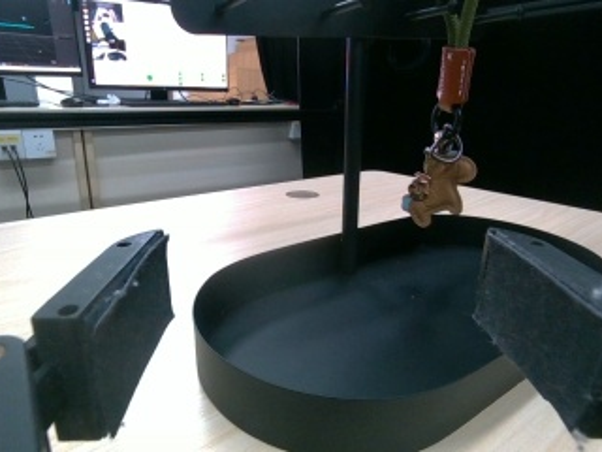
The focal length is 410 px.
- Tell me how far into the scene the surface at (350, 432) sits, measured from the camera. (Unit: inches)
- 6.0 inches
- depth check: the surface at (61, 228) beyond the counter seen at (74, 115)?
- No
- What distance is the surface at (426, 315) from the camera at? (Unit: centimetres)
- 26.5 centimetres
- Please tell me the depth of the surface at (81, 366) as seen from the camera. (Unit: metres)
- 0.063 metres
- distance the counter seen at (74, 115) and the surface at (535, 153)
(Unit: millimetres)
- 1273 millimetres
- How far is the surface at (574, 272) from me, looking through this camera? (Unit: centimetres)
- 7.8 centimetres
